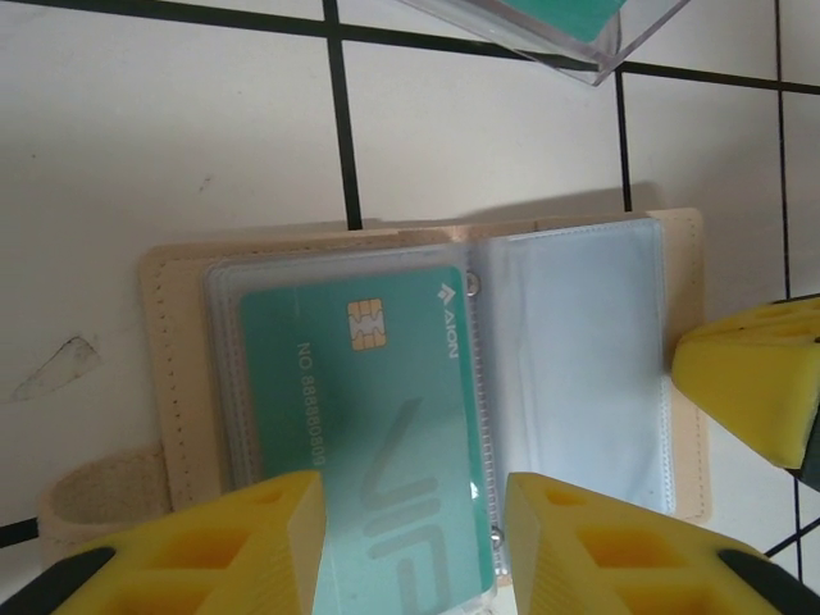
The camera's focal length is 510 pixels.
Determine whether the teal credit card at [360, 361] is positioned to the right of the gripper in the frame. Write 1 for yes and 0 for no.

0

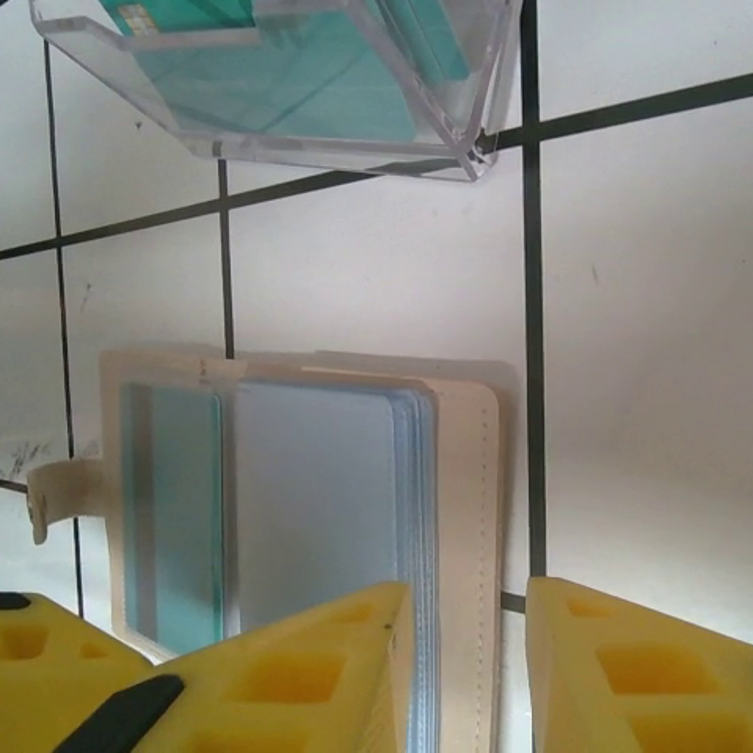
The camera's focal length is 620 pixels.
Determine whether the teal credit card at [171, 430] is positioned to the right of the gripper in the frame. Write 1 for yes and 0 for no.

0

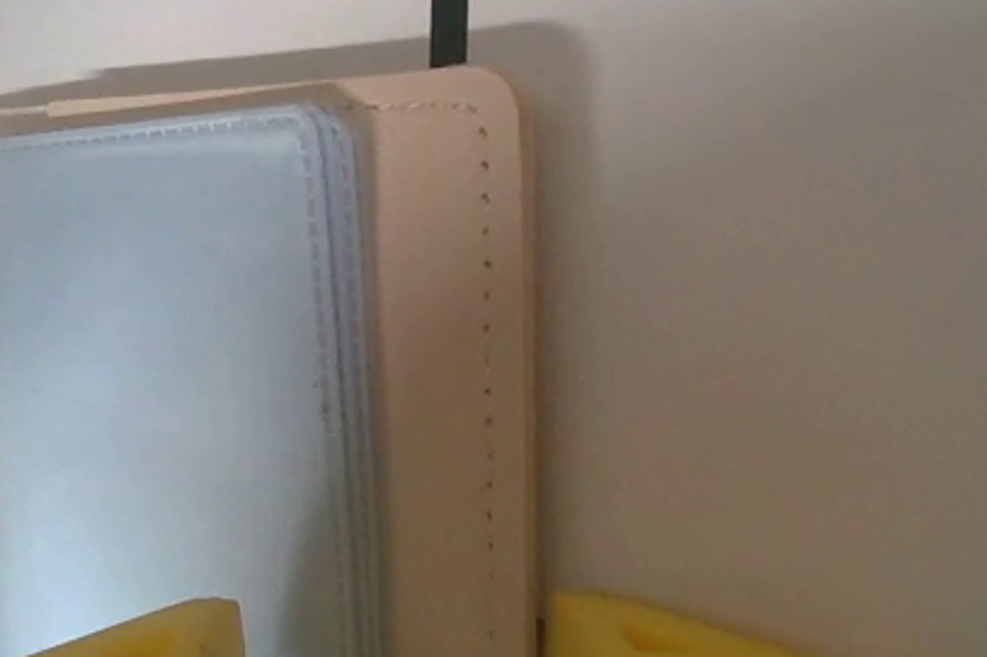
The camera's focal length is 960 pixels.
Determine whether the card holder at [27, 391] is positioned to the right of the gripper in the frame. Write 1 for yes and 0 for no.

0

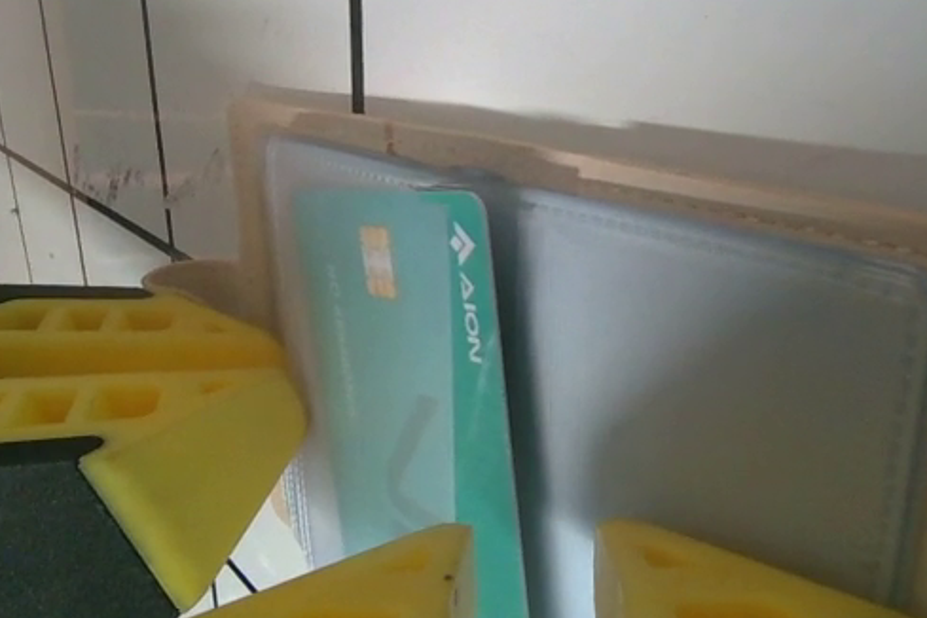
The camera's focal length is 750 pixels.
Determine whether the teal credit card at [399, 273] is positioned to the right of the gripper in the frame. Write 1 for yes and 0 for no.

0

